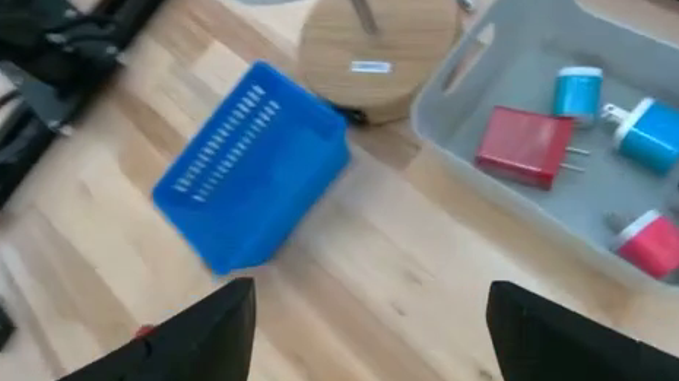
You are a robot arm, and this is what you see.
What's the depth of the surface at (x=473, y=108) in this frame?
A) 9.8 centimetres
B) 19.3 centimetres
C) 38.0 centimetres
C
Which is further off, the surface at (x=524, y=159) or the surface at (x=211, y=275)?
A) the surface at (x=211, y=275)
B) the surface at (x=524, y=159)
A
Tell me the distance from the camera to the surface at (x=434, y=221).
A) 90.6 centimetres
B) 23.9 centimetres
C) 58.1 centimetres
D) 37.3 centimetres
D
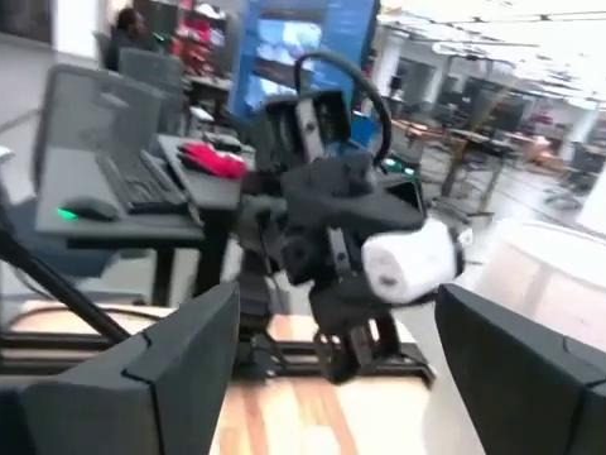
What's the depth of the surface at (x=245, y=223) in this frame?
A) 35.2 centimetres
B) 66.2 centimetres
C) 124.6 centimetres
A
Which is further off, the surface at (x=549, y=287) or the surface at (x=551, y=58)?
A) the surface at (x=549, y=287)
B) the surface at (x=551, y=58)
B
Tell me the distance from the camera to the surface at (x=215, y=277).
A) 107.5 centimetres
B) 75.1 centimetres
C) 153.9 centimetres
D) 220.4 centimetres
A
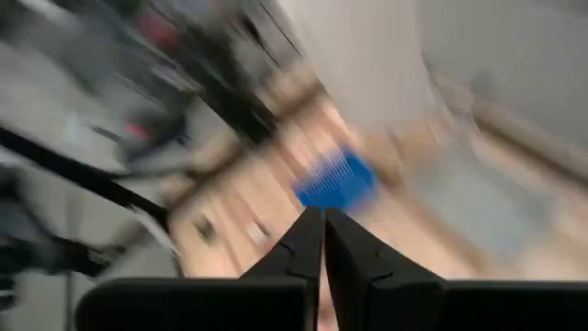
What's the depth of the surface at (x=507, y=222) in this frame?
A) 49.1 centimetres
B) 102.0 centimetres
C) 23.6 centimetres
A
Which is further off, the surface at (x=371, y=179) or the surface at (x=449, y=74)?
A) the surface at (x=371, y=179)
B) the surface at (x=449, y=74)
B
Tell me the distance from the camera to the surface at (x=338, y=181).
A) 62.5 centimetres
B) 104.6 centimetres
A
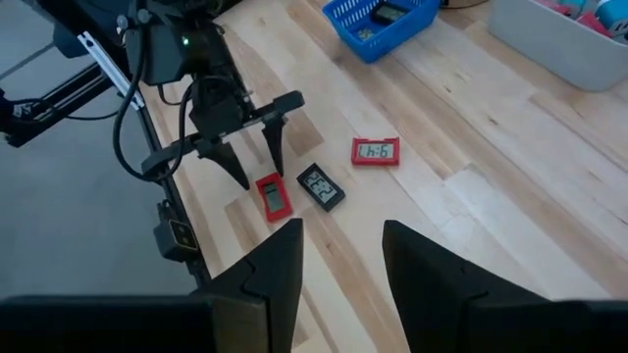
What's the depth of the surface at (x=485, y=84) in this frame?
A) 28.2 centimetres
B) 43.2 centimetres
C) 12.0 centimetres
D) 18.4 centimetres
B
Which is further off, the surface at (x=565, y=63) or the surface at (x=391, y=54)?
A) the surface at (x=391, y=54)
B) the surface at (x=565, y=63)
A
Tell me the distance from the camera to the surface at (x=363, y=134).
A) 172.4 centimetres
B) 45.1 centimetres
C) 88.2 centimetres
B
